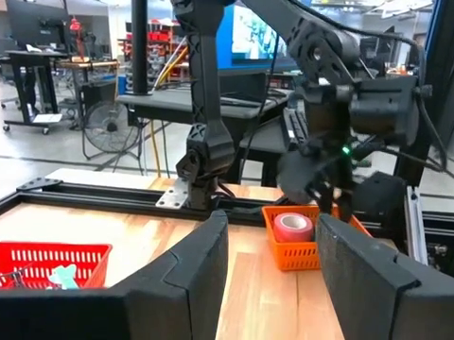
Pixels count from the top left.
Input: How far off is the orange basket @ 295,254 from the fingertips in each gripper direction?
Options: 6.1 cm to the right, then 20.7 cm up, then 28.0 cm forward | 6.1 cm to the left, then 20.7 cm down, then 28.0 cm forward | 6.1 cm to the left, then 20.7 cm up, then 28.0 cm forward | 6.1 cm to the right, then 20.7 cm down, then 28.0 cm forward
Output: 6.1 cm to the right, then 20.7 cm down, then 28.0 cm forward
